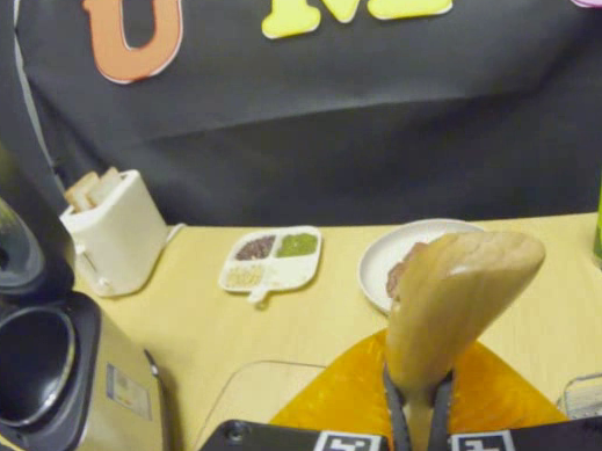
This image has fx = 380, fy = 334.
Query: How far off is the spot at [458, 405] from whoever took this picture, in cm? Leave out the unit.
Result: 8.5
Query: please estimate depth for the light wooden spoon at [456, 293]
Measure in cm. Leave out the unit.
Result: 8.1
Query: How far from the camera would you say the spot at [313, 276] is, in cm? Leave out the unit.
Result: 55.3
Query: Give the range difference of the spot at [234, 197] relative to the spot at [368, 1]. Measure in cm. Leave out the unit.
Result: 28.6
Query: Which has more distance from the camera: the spot at [283, 171] or the spot at [502, 114]?
Result: spot at [283, 171]
Query: I want to know how far the cream chopstick holder at [120, 230] is from the camera. Measure in cm. Leave out the unit.
Result: 59.2
Query: Can you measure the light wooden spoon at [456, 293] to the cream chopstick holder at [120, 230], in cm? Leave out the unit.
Result: 62.1
Query: please estimate depth for the spot at [492, 224]
Measure in cm. Leave out the unit.
Result: 53.5
